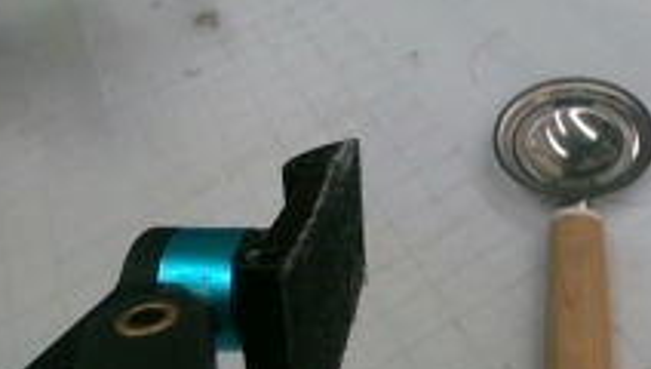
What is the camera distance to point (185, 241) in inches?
3.24

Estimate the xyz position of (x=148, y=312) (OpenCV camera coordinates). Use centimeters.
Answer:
(-1.7, 1.3, 7.1)

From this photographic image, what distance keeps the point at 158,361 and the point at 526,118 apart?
262mm

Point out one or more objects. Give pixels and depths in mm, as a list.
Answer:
- spoon (572,229): 242 mm

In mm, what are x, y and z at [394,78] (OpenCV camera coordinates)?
(38, -58, 363)

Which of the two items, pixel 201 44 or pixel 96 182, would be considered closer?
pixel 96 182

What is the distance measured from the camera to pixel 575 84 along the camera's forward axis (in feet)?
0.978

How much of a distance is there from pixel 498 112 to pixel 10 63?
342mm

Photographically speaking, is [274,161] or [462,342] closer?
[462,342]

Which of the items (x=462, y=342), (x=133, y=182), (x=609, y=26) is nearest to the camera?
(x=462, y=342)

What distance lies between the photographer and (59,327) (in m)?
0.320

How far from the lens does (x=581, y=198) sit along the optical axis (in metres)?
0.261

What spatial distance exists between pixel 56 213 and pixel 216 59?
0.412ft

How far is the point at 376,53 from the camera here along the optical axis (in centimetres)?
38.2

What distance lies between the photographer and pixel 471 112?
327 mm

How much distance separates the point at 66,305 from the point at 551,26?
0.278 metres

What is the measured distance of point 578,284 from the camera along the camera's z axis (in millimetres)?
228

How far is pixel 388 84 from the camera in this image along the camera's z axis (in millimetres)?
361
